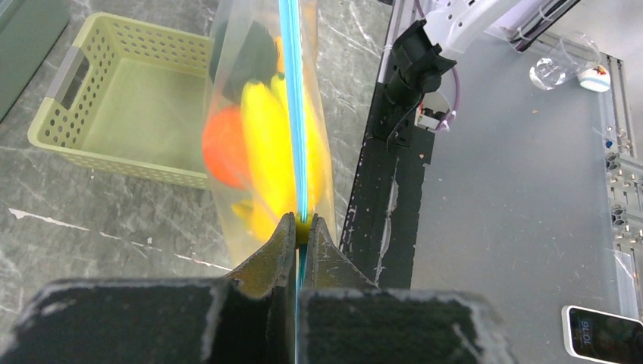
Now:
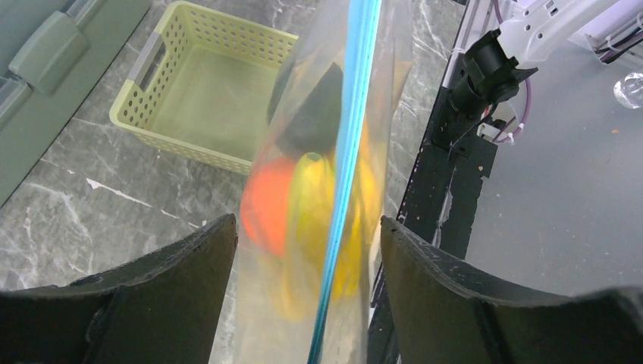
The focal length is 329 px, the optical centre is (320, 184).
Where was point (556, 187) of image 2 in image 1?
[491, 167]
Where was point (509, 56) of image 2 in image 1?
[433, 43]
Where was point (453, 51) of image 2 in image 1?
[384, 48]
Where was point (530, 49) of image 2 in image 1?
[452, 37]
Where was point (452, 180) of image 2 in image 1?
[396, 170]
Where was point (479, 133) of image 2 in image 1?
[418, 124]
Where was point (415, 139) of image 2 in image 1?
[357, 135]
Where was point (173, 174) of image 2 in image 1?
[110, 194]
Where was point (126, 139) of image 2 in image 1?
[53, 161]
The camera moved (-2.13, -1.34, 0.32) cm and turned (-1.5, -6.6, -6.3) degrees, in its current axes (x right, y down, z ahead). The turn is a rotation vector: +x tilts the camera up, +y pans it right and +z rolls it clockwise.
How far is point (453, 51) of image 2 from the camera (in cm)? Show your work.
Same point in image 1: (384, 48)
Lens distortion: small
With the camera's turn undone = (384, 48) rotated by (1.5, 6.6, 6.3) degrees = (441, 44)
Disparity in x = 441 − 453 = -12 px
Pixels from centre = 441 − 320 = 121 px
Depth = (focal length × move right − pixels from centre × move ahead) / disparity = (329 × (-2.13) − 121 × 0.32) / (-12) = (-700.77 − 38.72) / (-12) = -739.49 / (-12) = 61.6 cm
